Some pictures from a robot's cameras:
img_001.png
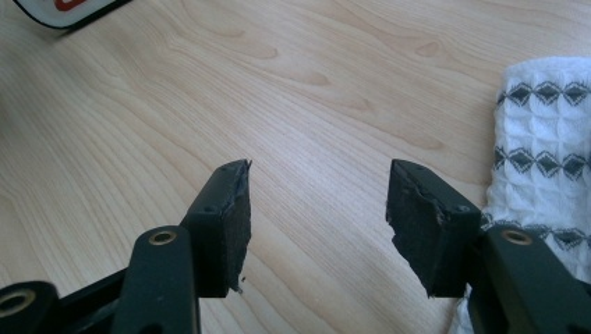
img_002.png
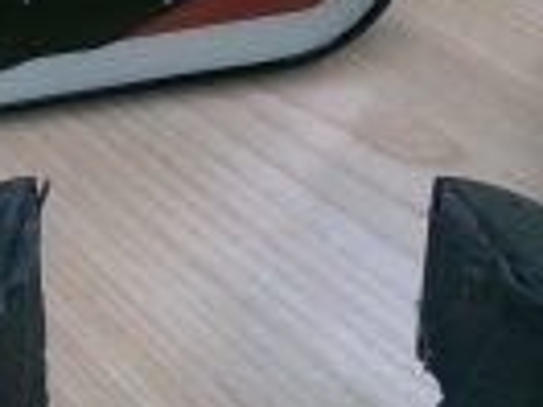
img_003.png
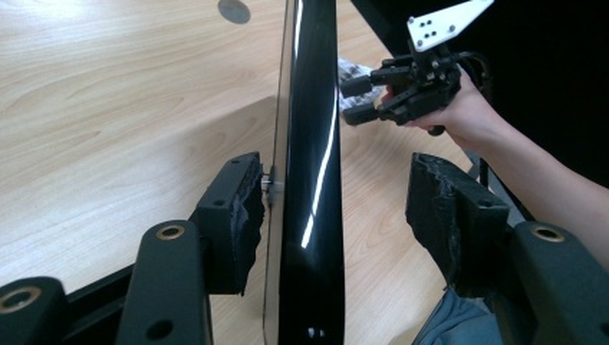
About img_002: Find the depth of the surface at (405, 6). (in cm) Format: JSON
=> {"result_cm": 18.7}
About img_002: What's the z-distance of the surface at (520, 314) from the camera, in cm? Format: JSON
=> {"result_cm": 8.1}
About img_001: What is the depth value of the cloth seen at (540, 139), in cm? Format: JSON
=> {"result_cm": 14.0}
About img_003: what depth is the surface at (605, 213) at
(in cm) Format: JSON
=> {"result_cm": 33.6}
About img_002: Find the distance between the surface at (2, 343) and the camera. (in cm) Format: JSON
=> {"result_cm": 7.4}
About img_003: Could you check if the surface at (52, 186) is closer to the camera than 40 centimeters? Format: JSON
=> {"result": true}
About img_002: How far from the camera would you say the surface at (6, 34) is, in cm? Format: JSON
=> {"result_cm": 16.6}
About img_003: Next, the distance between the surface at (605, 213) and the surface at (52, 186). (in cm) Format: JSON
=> {"result_cm": 56.5}
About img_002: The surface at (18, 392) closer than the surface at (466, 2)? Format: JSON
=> {"result": true}
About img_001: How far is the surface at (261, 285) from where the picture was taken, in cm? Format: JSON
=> {"result_cm": 15.7}
